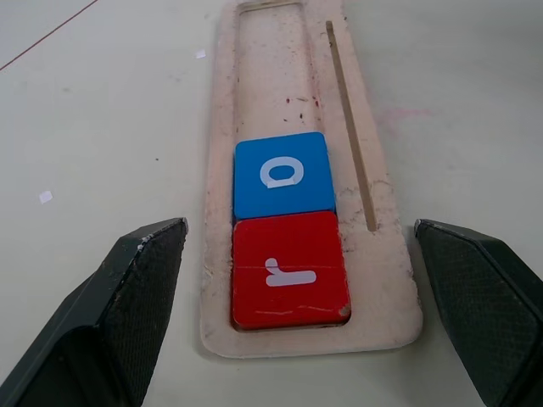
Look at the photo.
pixel (225, 391) camera depth: 3.3 inches
pixel (147, 246) / pixel (260, 85) distance: 3.6 inches
pixel (236, 269) range from camera: 3.7 inches
camera range to pixel (349, 187): 4.2 inches
front-most of pixel (260, 284), pixel (260, 85): Pixel (260, 284)
pixel (466, 179) distance from viewpoint: 4.2 inches
